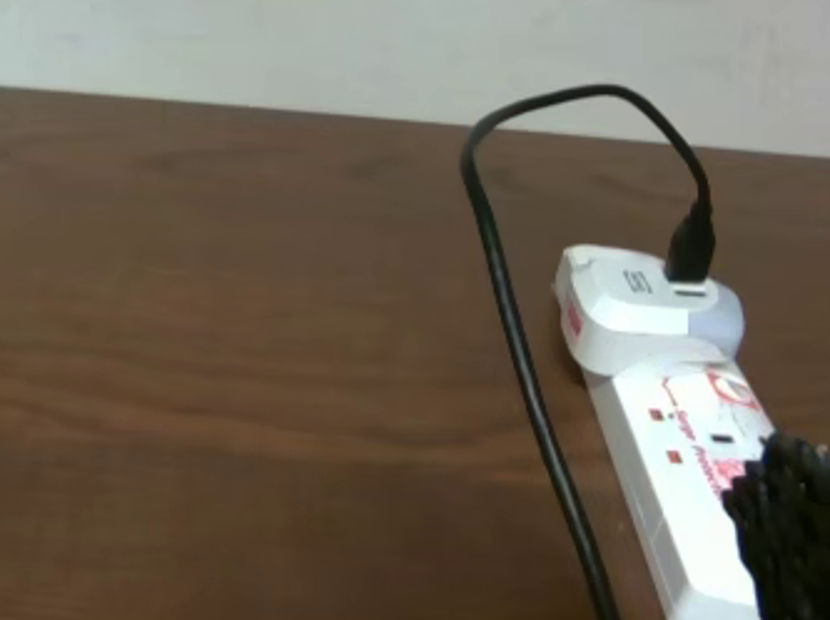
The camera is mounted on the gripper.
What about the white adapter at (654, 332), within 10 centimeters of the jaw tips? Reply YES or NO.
NO

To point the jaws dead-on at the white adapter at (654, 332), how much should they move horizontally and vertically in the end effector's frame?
right: 13.5 centimeters / down: 10.4 centimeters

